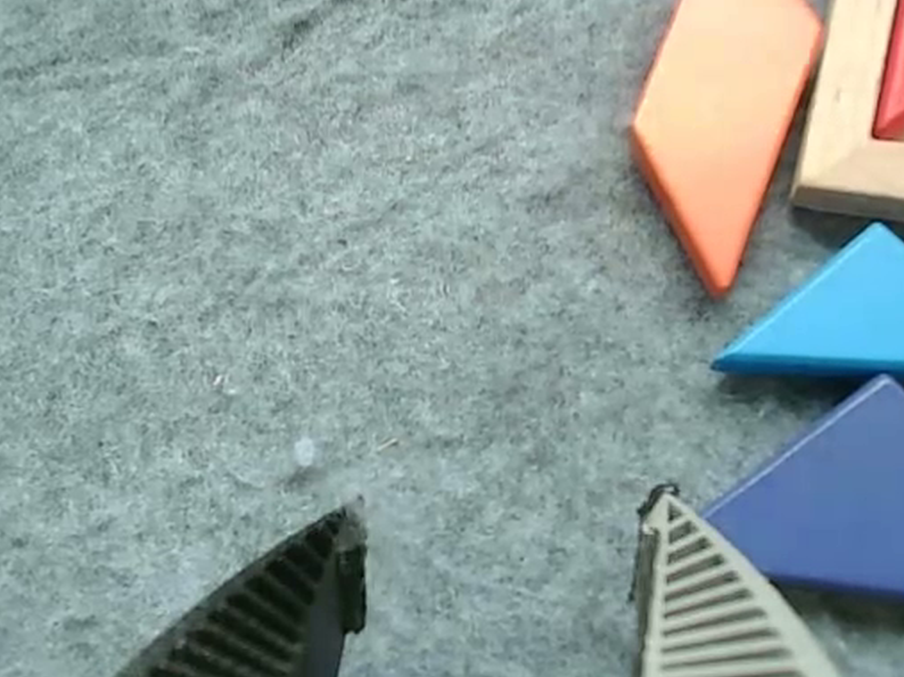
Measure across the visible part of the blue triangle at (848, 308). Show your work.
Real size ≈ 2.2 cm
Opposite edges: (846, 374), (852, 238)
Size in pixels = √((852 - 846)² + (374 - 238)²) = 136 px
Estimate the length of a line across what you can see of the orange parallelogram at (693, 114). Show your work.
Real size ≈ 2.5 cm
Opposite edges: (639, 94), (779, 147)
Size in pixels = √((779 - 639)² + (147 - 94)²) = 150 px
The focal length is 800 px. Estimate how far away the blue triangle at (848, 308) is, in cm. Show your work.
Distance from the camera = focal length · real size / size in pixels = 800 · 2.2 / 136 = 12.9 cm
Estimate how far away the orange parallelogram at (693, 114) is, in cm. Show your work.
Distance from the camera = focal length · real size / size in pixels = 800 · 2.5 / 150 = 13.3 cm
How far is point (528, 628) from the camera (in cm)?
14.2
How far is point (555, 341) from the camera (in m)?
0.149
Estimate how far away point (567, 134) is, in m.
0.156
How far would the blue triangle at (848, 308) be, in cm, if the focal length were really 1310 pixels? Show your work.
Distance from the camera = focal length · real size / size in pixels = 1310 · 2.2 / 136 = 21.2 cm
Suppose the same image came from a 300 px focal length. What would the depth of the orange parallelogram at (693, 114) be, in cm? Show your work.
Distance from the camera = focal length · real size / size in pixels = 300 · 2.5 / 150 = 5.0 cm
